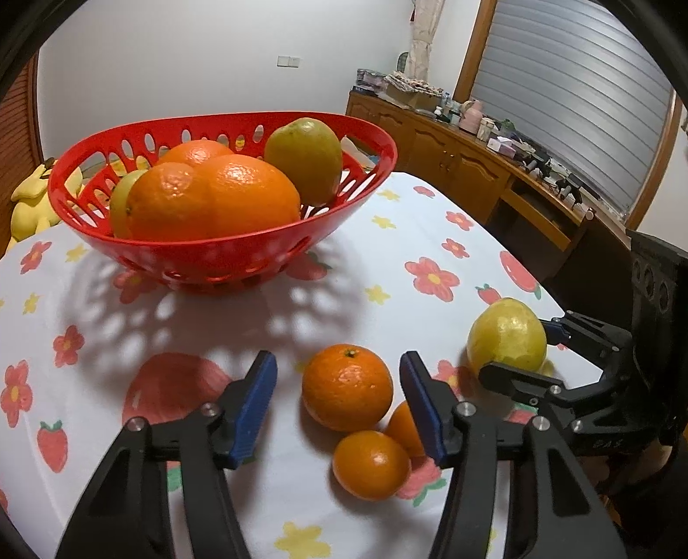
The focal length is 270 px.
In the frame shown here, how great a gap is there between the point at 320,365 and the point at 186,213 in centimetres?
8.9

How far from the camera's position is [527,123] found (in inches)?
47.10

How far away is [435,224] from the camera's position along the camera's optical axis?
1.052ft

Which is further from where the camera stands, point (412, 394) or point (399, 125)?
point (399, 125)

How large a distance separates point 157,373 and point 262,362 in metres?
0.083

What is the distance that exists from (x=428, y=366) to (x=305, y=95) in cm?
224.7

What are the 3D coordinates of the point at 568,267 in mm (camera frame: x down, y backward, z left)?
(-48, -691, -786)

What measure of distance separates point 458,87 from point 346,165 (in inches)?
78.51

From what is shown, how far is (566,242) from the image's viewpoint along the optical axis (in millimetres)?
886

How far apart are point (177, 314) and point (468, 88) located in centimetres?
217.5

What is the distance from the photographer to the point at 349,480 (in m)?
0.094

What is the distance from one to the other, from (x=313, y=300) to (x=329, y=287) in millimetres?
18

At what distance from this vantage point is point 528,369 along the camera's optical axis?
0.131 metres

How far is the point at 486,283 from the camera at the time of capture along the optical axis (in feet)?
0.847

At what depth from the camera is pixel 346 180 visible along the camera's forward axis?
0.205m

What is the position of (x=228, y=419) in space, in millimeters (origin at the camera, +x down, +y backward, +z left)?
(43, -70, 36)

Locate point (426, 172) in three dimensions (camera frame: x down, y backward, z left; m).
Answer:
(-0.667, -1.519, -0.516)

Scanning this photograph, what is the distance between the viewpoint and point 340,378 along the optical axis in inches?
4.45

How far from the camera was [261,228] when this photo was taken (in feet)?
0.440

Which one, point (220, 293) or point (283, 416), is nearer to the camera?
point (283, 416)

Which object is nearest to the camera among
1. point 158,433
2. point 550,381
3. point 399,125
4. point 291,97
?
point 158,433

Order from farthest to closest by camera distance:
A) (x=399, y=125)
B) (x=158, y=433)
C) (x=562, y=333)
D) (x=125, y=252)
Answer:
(x=399, y=125)
(x=562, y=333)
(x=125, y=252)
(x=158, y=433)

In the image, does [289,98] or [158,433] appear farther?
[289,98]
